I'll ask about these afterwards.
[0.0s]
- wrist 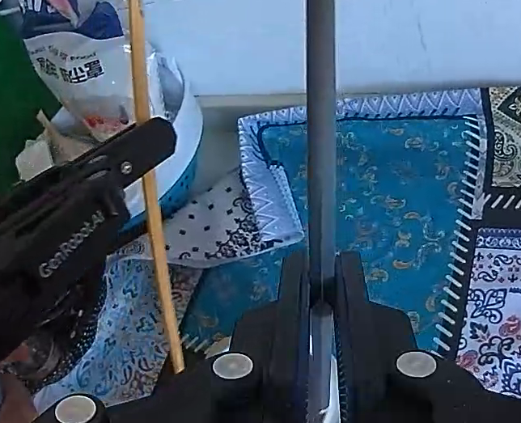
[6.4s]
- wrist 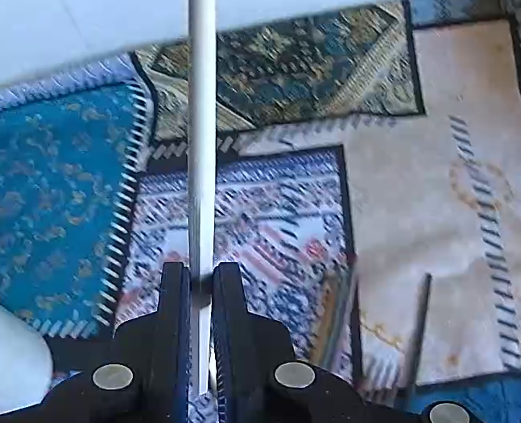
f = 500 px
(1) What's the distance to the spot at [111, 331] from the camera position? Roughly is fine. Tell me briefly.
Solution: The depth is 34 centimetres.
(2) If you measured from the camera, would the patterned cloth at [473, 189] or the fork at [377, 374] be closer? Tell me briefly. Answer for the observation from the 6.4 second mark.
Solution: The fork is nearer the lens.
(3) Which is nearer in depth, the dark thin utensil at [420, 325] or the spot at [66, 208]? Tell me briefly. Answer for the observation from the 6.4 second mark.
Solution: That's the dark thin utensil at [420, 325].
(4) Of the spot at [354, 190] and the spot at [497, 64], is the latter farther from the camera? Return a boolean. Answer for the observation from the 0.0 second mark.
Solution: false
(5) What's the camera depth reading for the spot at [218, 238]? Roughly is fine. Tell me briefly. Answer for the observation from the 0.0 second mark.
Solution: That's 46 centimetres.
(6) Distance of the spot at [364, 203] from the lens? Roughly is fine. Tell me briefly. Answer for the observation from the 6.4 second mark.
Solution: Roughly 36 centimetres.
